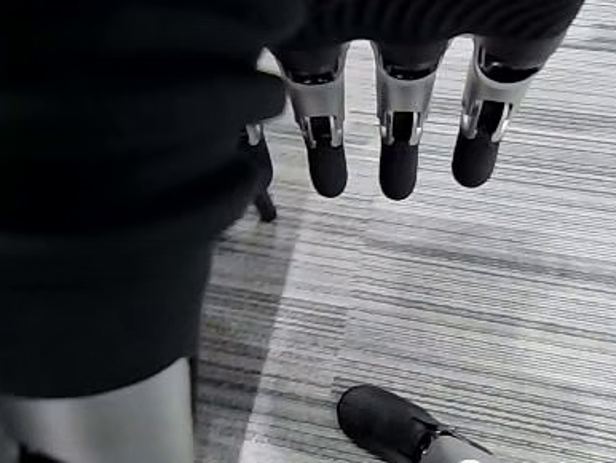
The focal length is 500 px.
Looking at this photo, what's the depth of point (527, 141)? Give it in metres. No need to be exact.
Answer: 0.63 metres.
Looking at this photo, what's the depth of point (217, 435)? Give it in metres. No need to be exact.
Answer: 0.56 metres.
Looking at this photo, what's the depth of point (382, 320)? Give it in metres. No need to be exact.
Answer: 0.57 metres.
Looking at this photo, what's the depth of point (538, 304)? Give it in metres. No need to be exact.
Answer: 0.54 metres.
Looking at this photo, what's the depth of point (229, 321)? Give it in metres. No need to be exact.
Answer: 0.61 metres.
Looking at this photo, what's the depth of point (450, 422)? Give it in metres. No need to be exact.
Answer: 0.51 metres.
